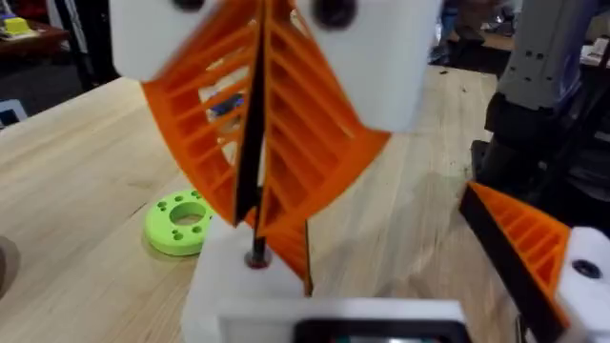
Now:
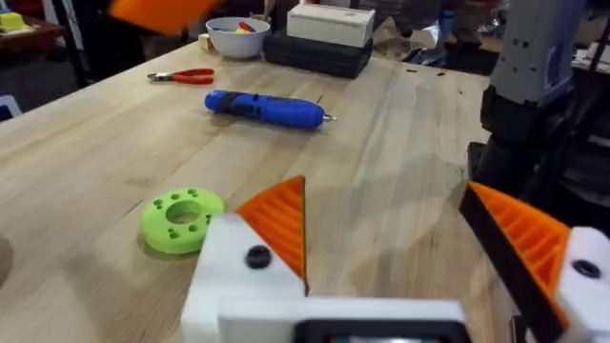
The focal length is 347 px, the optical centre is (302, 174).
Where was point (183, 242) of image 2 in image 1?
[187, 243]
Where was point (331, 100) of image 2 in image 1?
hidden
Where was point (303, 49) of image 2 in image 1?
hidden
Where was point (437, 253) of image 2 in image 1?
[441, 252]
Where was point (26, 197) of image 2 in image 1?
[33, 200]
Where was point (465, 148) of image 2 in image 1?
[469, 146]
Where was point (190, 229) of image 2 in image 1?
[193, 230]
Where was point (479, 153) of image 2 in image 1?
[483, 152]
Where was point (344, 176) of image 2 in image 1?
hidden
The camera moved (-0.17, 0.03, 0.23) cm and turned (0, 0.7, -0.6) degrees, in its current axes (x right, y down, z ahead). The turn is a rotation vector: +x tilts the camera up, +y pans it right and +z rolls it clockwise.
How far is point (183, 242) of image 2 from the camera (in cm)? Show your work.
Match in image 1: (187, 243)
Lens distortion: small
Without the rotation = (187, 243) rotated by (0, -0.7, 0.6) degrees = (182, 242)
Parallax in x = 182 - 183 = -1 px, too small to triangulate
Estimated depth ≈ 34.4 cm
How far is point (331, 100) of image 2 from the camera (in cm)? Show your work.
Match in image 1: hidden, so can't triangulate
Estimated depth ≈ 68.7 cm
